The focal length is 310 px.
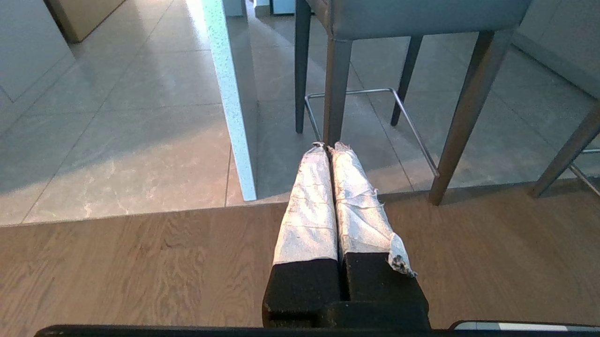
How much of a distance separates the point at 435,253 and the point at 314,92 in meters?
0.910

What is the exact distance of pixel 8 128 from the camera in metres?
1.297

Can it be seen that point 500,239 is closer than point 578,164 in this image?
Yes

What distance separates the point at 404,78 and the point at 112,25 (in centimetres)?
221.7

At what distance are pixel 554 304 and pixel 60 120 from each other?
74.17 inches

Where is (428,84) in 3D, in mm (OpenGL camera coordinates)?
(629, 438, -1492)

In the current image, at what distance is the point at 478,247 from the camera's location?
2.810ft

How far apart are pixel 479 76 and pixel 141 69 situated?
166.7 centimetres

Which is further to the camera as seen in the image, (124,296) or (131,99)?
(131,99)

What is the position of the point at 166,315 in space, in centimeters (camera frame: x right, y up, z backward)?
(-33.0, -34.9, -73.7)

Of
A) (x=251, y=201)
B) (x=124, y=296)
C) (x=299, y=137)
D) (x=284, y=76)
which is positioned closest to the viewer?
(x=124, y=296)

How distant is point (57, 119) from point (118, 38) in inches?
37.28

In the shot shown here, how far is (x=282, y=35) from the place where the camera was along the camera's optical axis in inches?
77.30

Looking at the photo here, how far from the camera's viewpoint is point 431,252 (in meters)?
0.849

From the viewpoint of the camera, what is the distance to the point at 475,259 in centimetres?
83.1

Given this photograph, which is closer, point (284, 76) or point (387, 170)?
point (387, 170)

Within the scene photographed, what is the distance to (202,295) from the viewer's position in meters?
0.773

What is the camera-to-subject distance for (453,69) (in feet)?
5.266

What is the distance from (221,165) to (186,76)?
76.9 cm

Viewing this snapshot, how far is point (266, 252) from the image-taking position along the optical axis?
2.807ft

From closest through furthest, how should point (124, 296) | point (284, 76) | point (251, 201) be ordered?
point (124, 296)
point (251, 201)
point (284, 76)

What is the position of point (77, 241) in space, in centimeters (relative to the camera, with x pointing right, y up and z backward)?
(-66.4, -20.1, -89.0)

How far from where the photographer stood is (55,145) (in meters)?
1.212
